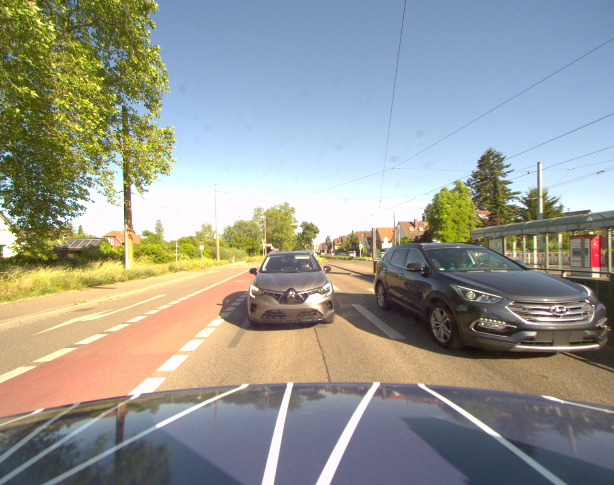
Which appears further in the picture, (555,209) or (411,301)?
(555,209)

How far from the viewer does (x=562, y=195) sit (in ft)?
155

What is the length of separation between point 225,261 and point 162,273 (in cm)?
1599

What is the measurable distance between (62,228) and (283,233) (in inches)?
2580

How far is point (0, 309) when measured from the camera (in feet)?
23.1

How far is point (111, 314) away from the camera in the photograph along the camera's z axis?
23.4ft

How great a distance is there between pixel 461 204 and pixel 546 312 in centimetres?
4520

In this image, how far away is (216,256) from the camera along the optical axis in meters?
36.7

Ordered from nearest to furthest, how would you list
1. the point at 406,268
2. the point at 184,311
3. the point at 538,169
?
the point at 406,268, the point at 184,311, the point at 538,169

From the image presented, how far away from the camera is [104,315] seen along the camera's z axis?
276 inches

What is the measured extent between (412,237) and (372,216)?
4161cm

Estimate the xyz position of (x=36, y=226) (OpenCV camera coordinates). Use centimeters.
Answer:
(-1556, -89, 1368)

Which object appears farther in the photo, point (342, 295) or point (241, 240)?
point (241, 240)

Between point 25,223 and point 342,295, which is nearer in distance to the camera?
point 342,295

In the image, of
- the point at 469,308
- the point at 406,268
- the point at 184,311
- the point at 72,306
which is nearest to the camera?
the point at 469,308

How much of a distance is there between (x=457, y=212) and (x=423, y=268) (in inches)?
1679

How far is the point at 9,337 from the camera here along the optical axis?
509 centimetres

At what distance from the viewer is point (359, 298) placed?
9054 mm

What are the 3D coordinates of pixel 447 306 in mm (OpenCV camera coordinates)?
(2009, 931, 3771)

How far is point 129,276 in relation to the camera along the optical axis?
13283 mm

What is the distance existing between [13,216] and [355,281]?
63.8ft

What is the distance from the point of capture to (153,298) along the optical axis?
9.56 meters

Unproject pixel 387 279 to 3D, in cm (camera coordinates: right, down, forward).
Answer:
(192, 91, 631)
